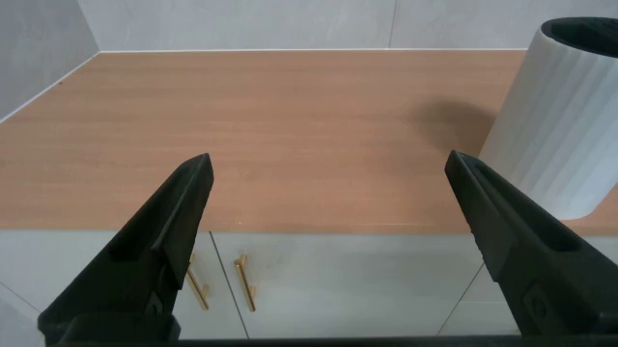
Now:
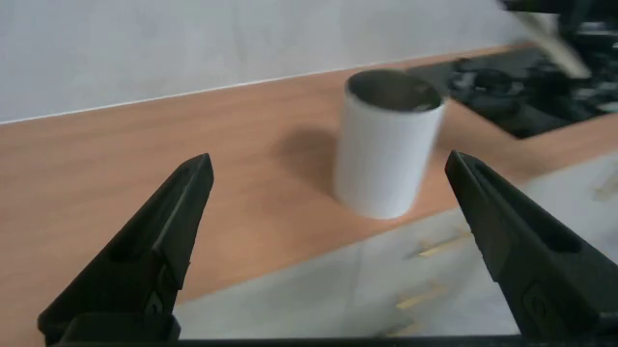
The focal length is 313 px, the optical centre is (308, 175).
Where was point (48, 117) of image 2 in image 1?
[210, 49]
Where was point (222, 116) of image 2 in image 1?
[362, 73]
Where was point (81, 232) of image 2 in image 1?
[208, 142]
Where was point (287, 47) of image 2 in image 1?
[451, 14]
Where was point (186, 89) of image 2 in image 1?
[332, 44]
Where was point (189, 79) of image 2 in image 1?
[337, 34]
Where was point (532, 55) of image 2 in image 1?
out of view
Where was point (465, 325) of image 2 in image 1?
out of view
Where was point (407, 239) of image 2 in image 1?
hidden
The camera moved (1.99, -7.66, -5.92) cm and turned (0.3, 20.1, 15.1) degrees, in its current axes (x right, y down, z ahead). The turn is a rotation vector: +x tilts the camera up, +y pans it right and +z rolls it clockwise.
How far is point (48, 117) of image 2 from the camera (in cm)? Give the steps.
Match in image 1: (210, 49)
Lens distortion: small
Corrected for the turn = (210, 49) rotated by (-0.3, -20.1, -15.1) degrees = (30, 76)
Shift in y = 76 - 117 = -41 px
Pixels from centre = 76 - 175 = -99 px
Depth = (focal length · move down - pixels from centre · move ahead) / shift = (313 · (-7.66) - (-99) · (-5.92)) / (-41) = (-2397.58 - 586.08) / (-41) = -2983.66 / (-41) = 72.8 cm
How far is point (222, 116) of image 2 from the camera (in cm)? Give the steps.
Match in image 1: (362, 73)
Lens distortion: small
Corrected for the turn = (362, 73) rotated by (-0.3, -20.1, -15.1) degrees = (223, 77)
Shift in y = 77 - 116 = -39 px
Pixels from centre = 77 - 175 = -98 px
Depth = (focal length · move down - pixels from centre · move ahead) / shift = (313 · (-7.66) - (-98) · (-5.92)) / (-39) = (-2397.58 - 580.16) / (-39) = -2977.74 / (-39) = 76.4 cm
